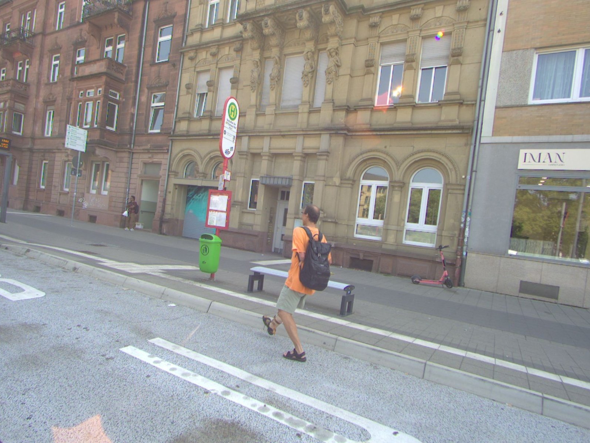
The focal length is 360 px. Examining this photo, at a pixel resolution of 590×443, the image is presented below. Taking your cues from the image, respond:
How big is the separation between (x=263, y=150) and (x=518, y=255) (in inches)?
380

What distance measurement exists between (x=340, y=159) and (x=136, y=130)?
1219cm

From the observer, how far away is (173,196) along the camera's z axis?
18055mm

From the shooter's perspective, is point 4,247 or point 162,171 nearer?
point 4,247

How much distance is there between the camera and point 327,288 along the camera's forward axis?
374 centimetres

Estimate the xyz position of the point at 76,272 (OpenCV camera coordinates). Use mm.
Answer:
(-4254, 963, 6831)

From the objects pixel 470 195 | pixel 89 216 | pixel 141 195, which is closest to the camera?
pixel 470 195

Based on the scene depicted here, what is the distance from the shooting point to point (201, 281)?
6.96 meters

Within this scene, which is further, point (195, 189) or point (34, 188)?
point (34, 188)

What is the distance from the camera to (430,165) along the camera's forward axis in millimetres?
12674

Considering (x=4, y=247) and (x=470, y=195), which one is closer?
(x=4, y=247)

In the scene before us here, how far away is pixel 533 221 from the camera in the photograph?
15.7 metres

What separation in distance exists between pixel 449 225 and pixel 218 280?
795cm

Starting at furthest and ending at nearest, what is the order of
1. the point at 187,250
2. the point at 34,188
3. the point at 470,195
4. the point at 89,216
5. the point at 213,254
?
the point at 34,188, the point at 89,216, the point at 187,250, the point at 470,195, the point at 213,254

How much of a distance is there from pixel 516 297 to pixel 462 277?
1466mm

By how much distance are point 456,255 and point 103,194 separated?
18797 mm

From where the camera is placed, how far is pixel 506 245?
11150mm

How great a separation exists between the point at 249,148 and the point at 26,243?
28.7ft

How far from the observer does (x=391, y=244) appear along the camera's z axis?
1267cm

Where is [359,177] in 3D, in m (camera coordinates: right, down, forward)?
(2.36, -1.58, 13.66)

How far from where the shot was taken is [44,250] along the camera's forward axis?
8.15 meters

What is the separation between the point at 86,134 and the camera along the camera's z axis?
1708cm

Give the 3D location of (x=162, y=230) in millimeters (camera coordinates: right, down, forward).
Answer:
(-6668, 410, 17853)
